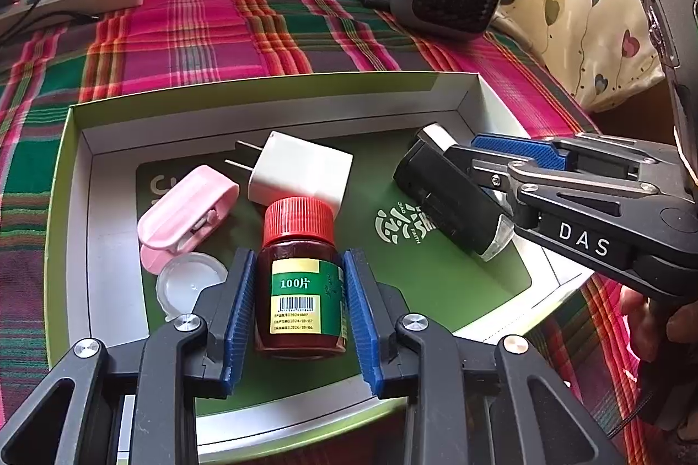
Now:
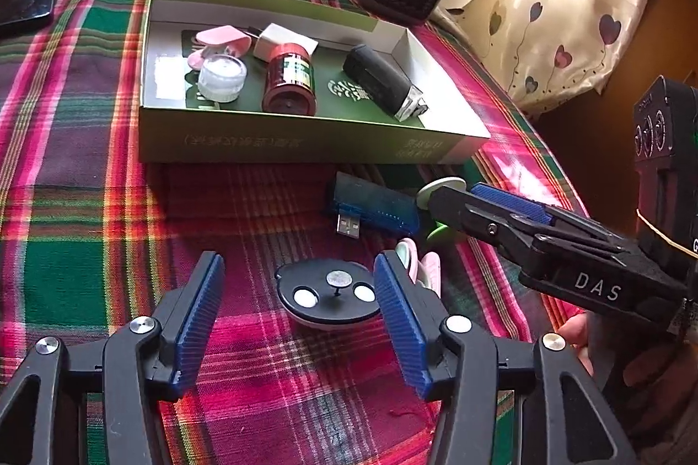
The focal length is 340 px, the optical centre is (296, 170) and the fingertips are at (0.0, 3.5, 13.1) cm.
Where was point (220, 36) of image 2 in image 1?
[182, 221]
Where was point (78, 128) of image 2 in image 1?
[28, 389]
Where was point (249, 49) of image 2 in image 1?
[239, 198]
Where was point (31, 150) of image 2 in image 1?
out of view
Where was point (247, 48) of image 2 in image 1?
[236, 198]
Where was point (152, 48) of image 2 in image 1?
[94, 222]
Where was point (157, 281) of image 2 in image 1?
out of view
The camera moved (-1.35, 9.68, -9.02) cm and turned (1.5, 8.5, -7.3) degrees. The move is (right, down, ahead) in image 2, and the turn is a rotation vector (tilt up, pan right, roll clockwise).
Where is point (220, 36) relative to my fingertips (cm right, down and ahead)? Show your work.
Match in image 1: (182, 221)
Lens distortion: small
Corrected for the turn = (182, 221) rotated by (-1.5, -8.5, 7.3) degrees = (115, 214)
Parallax in y = 214 - 36 = 178 px
Pixels from centre = 214 - 170 = 44 px
Depth = (focal length * move down - pixels from centre * move ahead) / parallax = (340 * 9.68 - 44 * (-9.02)) / 178 = (3291.2 - (-396.88)) / 178 = 3688.08 / 178 = 20.7 cm
Right of the camera ~ -5.0 cm
Down from the camera ~ -8.8 cm
From the fingertips = (right, down, depth) - fingertips = (-5.0, -8.8, 20.7) - (0.0, 3.5, 13.1) = (-5.0, -12.3, 7.6) cm
Between the fingers? no
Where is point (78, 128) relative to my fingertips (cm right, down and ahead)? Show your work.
Match in image 1: (28, 389)
Lens distortion: too large to triangulate
Depth ~ 15.2 cm
Right of the camera ~ -11.5 cm
Down from the camera ~ -2.2 cm
From the fingertips = (right, down, depth) - fingertips = (-11.5, -2.2, 15.2) - (0.0, 3.5, 13.1) = (-11.5, -5.7, 2.1) cm
Between the fingers? no
